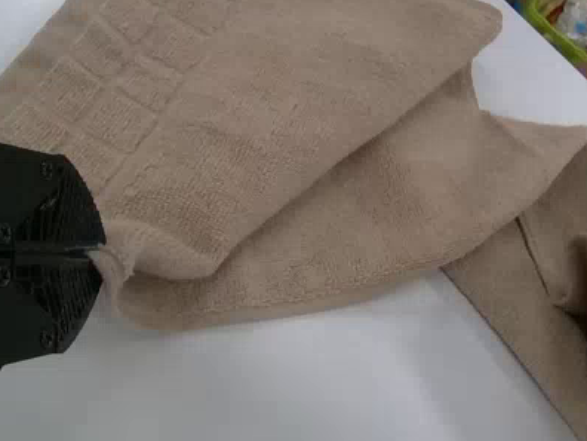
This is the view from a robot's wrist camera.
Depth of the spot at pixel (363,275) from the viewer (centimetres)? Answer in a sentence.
From where the picture was taken, the spot at pixel (363,275) is about 30.7 centimetres away.

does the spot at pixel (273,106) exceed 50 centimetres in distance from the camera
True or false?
false

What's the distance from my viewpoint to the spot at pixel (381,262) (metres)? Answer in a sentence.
The spot at pixel (381,262) appears at a camera distance of 0.312 metres.

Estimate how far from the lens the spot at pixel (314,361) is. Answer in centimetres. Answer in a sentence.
In camera coordinates, the spot at pixel (314,361) has a depth of 28.3 centimetres.

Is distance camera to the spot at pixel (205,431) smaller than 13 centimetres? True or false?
false

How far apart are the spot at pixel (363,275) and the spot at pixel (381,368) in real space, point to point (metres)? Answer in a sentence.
A straight line from the spot at pixel (363,275) to the spot at pixel (381,368) would be 0.049 metres long.

